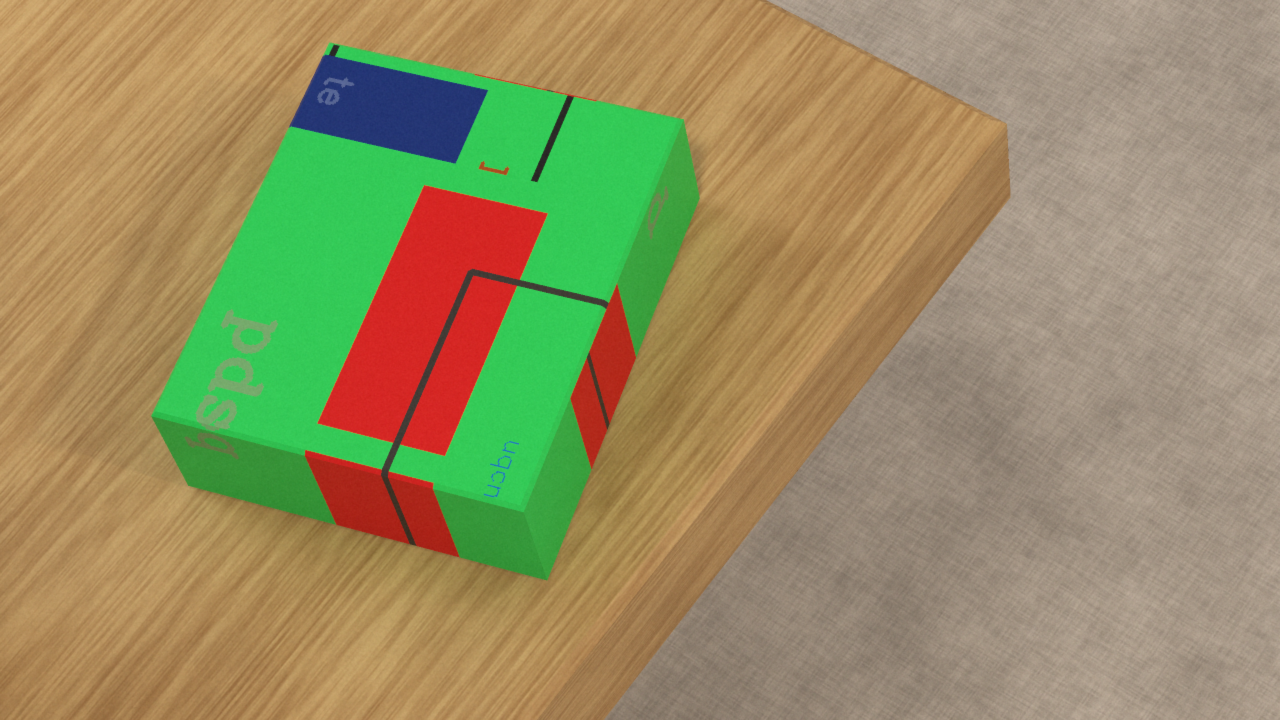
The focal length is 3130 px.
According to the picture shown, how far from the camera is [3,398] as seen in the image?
1.980 ft

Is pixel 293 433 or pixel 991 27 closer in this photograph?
pixel 293 433

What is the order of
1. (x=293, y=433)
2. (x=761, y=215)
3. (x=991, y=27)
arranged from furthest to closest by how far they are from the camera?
(x=991, y=27)
(x=761, y=215)
(x=293, y=433)

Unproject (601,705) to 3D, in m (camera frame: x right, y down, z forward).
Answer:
(-0.007, 0.064, 0.579)

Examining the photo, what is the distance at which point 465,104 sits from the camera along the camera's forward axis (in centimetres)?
59.0

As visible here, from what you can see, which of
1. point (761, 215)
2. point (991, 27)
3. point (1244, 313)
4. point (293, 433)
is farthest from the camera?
point (991, 27)

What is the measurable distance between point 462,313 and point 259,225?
1.77 inches

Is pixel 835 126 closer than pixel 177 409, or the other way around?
pixel 177 409

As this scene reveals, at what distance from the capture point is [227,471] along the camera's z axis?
574mm

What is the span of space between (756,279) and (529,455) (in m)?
0.070

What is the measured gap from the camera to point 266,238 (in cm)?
58.0

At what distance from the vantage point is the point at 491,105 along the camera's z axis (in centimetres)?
58.9

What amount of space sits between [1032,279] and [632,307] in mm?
1106

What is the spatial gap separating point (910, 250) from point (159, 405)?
5.72 inches

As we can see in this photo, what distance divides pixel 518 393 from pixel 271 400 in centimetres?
4.5

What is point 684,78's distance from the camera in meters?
0.621

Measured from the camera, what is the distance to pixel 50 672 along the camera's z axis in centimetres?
57.2

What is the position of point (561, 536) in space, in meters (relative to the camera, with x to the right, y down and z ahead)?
(-0.014, 0.032, 0.569)

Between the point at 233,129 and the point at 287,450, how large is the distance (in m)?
0.098

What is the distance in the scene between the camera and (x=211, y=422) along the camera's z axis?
1.841ft

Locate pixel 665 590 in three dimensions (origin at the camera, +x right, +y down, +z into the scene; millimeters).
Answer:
(5, 43, 578)

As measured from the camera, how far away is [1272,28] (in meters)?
1.727
